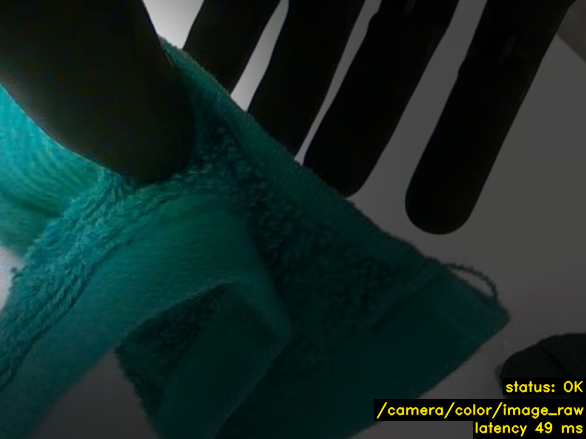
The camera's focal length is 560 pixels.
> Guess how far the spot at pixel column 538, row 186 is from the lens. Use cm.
41.9
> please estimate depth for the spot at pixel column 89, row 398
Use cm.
21.8
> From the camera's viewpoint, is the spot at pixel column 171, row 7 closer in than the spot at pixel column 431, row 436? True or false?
false
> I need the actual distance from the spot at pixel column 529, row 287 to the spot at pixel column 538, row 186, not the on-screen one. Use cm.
9.9
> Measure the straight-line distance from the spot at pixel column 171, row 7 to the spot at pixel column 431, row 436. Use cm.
31.3
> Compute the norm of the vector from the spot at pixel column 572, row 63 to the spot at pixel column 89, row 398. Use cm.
55.5
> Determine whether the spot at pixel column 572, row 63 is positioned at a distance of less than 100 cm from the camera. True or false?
true
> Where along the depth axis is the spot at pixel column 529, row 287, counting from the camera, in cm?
35.3
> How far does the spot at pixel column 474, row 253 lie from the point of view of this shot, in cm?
35.1
